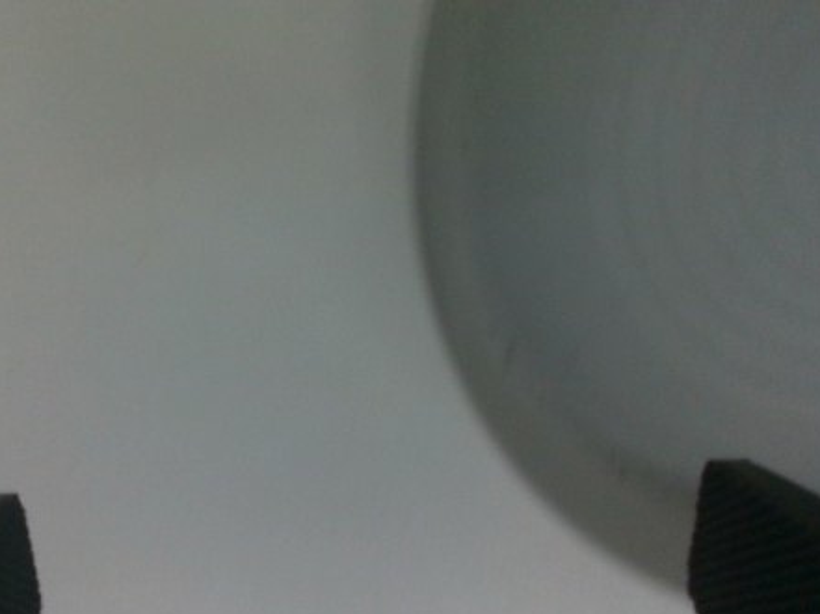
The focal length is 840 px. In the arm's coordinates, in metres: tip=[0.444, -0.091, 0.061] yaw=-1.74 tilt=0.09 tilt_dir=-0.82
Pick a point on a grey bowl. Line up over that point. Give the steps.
Grey bowl: pixel (696, 280)
Spot straight below the gripper: (328, 416)
Error right in the picture ≈ 0.072 m
Error up in the picture ≈ 0.025 m
Picture right, in the arm's axes = (cos(yaw), sin(yaw)) = (cos(-1.74), sin(-1.74)) = (-0.168, -0.986)
Picture up, in the arm's axes = (-sin(yaw), cos(yaw)) = (0.986, -0.168)
Move = error right × picture right + error up × picture up = 0.072 × (-0.168, -0.986) + 0.025 × (0.986, -0.168) = (0.013, -0.075) m
Target = tip + move = (0.444, -0.091) + (0.013, -0.075) = (0.457, -0.166) m
Distance to move = √(0.013² + (-0.075)²) = 0.076 m
Lined up before moving (within 0.02 m)? 0.076 ≥ 0.02, so no
